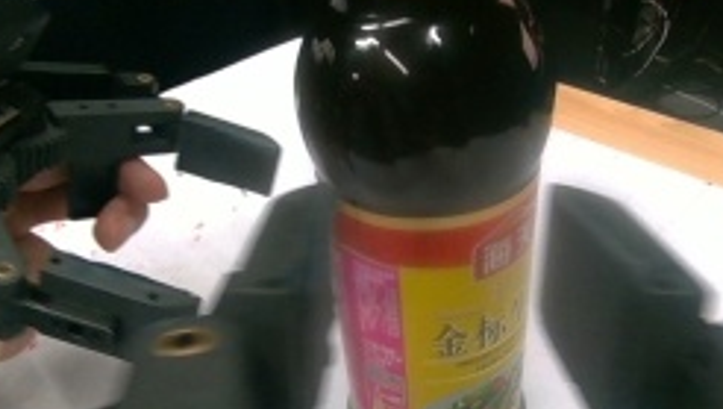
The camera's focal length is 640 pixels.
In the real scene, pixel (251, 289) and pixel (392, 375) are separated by 0.118 m, point to point.
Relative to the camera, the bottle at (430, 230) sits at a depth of 0.155 m.
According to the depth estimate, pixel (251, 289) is 0.077 m from the camera.
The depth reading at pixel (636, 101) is 1.823 m.
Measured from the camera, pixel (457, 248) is 0.158 m away.
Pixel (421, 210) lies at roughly 0.151 m from the camera.
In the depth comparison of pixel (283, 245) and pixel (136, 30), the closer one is pixel (283, 245).
